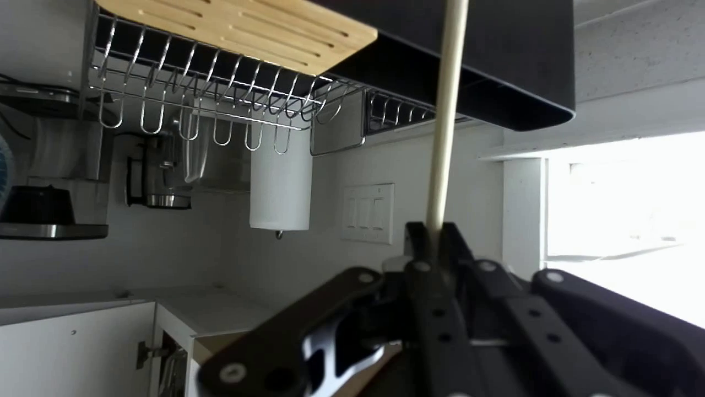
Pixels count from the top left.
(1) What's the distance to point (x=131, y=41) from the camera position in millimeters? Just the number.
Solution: 447
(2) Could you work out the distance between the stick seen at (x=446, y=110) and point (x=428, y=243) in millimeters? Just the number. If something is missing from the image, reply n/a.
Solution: 47
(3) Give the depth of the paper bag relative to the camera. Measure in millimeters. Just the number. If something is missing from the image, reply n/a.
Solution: n/a
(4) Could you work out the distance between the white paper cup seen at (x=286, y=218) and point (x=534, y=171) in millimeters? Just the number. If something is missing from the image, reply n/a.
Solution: n/a
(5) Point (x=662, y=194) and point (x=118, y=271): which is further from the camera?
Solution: point (x=118, y=271)
